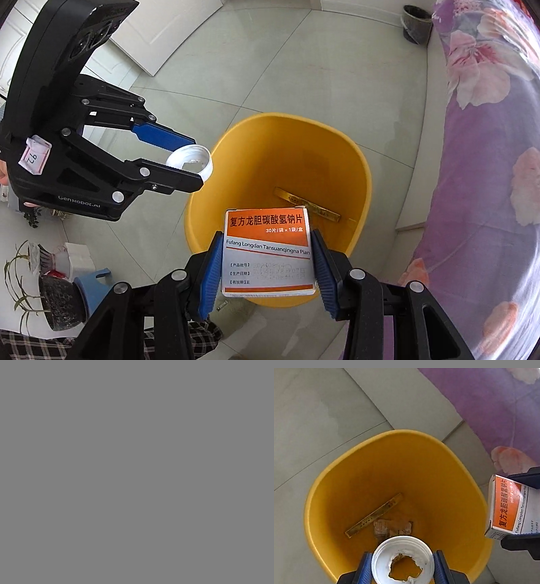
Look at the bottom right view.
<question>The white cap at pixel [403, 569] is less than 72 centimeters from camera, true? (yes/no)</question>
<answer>Yes</answer>
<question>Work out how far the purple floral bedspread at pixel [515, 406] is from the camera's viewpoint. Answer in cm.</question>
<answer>Roughly 23.0 centimeters</answer>
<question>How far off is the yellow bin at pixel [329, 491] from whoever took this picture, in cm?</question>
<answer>Roughly 23.7 centimeters</answer>
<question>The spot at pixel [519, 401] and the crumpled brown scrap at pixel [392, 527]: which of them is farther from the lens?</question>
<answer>The crumpled brown scrap at pixel [392, 527]</answer>
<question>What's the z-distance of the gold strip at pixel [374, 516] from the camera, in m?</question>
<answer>Roughly 0.409 meters</answer>
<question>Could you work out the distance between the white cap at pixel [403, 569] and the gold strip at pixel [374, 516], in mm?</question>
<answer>Roughly 130 millimeters</answer>
